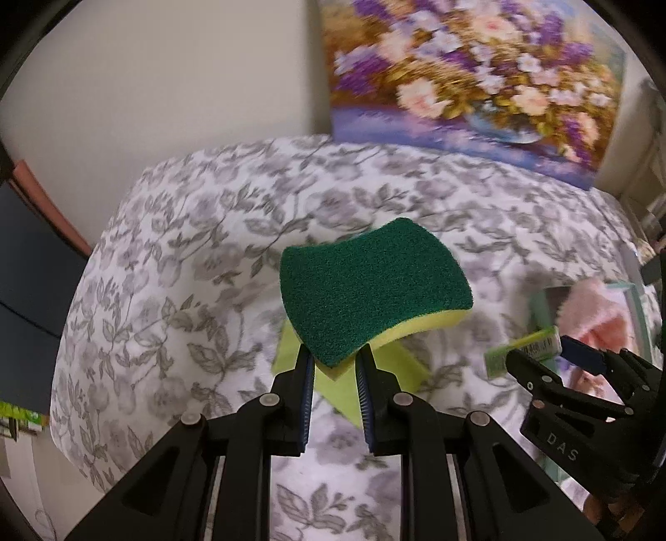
Q: Which object lies further away from the lens, the bed @ [175, 266] or the sponge @ [371, 287]?
A: bed
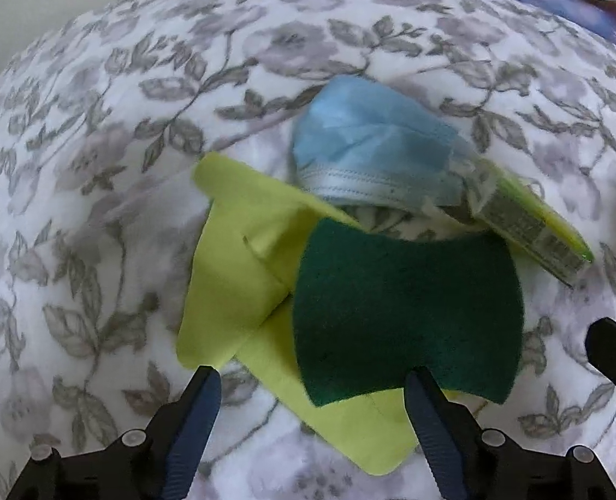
Q: Which object lies further away from the lens, the green tissue pack @ [535, 230] or the lime-yellow cloth @ [235, 271]?
A: lime-yellow cloth
